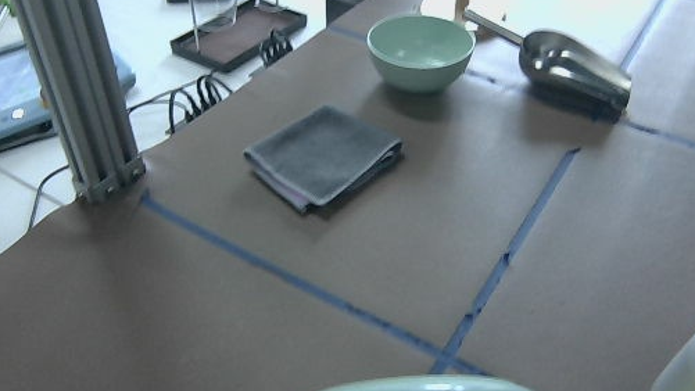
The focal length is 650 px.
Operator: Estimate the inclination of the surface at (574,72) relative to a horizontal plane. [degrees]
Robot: 10°
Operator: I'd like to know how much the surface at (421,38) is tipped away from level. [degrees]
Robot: 60°
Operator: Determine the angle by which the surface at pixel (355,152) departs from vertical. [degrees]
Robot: 87°
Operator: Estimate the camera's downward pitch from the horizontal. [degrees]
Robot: 42°
